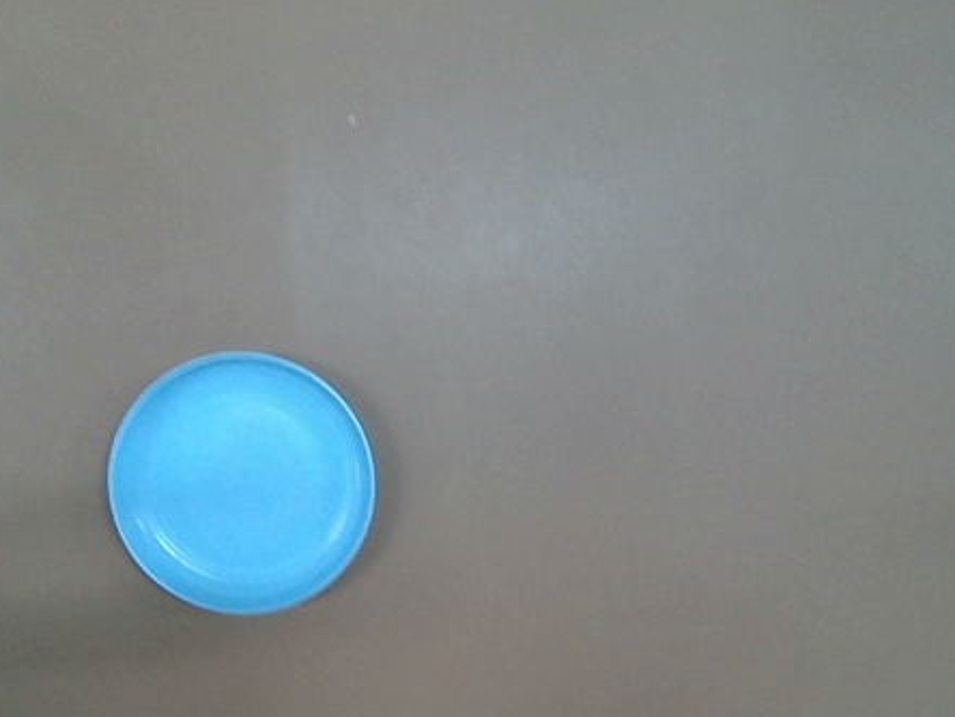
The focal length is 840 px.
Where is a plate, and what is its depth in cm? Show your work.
Position in the image: (241, 461)
Edges: (108, 484), (375, 484)
Size in pixels = 375 − 108 = 267 px
Actual size ≈ 20.0 cm
Distance from the camera = focal length × actual size / size in pixels = 840 × 20.0 / 267 = 62.9 cm
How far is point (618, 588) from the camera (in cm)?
68.1
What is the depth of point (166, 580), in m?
0.637
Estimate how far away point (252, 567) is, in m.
0.651
